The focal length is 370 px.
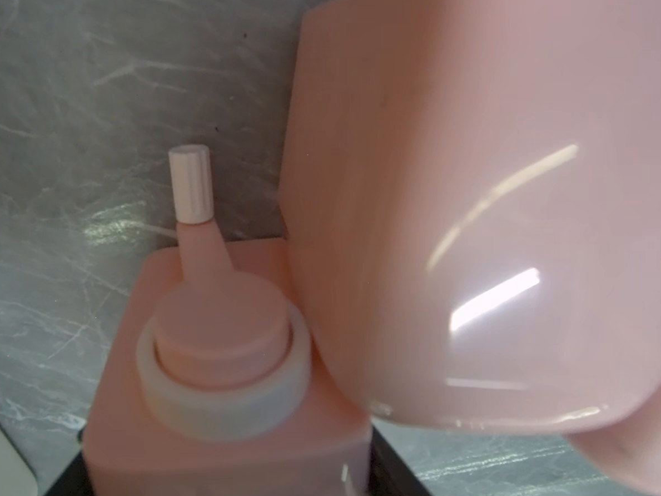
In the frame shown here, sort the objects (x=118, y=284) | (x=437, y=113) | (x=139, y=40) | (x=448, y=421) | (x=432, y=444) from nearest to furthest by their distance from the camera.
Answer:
(x=437, y=113) → (x=448, y=421) → (x=139, y=40) → (x=118, y=284) → (x=432, y=444)

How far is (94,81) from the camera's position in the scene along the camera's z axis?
0.095 m

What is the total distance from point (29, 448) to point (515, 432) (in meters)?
0.187

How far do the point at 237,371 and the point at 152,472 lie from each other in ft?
0.067

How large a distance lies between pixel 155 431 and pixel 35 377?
113 millimetres

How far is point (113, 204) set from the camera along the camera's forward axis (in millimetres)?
111

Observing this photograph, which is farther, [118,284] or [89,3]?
[118,284]

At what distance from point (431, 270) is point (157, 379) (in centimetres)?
4.8

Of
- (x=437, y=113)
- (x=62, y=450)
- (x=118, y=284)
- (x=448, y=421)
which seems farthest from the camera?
(x=62, y=450)

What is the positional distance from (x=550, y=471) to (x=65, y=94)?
0.274 metres

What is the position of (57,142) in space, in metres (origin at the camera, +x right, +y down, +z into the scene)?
(-0.084, -0.030, 0.098)

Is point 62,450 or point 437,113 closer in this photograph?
point 437,113

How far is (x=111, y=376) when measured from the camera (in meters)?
0.069

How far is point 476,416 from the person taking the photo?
6.9 cm

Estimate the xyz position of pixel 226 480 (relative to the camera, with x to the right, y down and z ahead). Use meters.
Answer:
(-0.018, 0.036, 0.062)

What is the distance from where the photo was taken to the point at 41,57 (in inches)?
3.47

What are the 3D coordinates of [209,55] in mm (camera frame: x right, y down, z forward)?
(-35, -53, 101)

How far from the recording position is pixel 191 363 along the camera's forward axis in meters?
0.062

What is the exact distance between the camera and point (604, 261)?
0.197ft

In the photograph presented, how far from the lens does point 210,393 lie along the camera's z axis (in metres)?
0.062

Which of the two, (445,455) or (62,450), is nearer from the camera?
(62,450)

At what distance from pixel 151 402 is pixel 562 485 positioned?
246mm

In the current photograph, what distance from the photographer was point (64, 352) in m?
0.130
